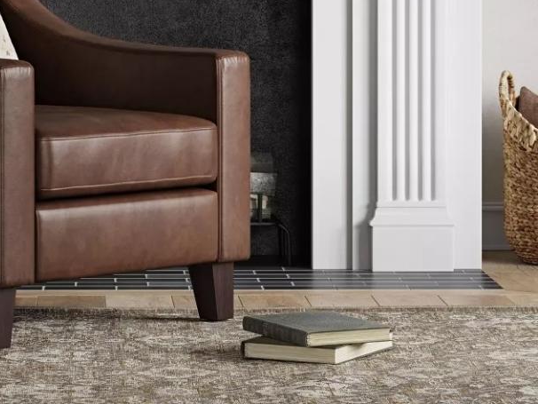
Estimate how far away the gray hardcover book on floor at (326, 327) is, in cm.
513.3
